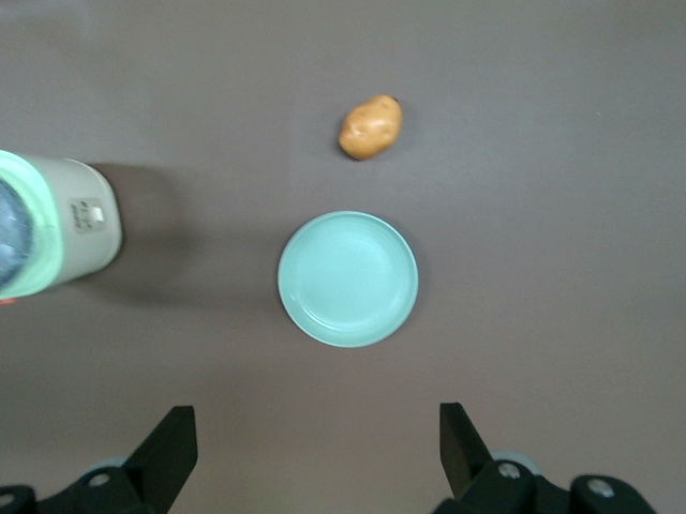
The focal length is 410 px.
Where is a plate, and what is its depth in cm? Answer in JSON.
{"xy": [348, 277], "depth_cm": 60.5}
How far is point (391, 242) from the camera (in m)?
0.591
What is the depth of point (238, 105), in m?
0.574
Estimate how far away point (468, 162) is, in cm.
58.5
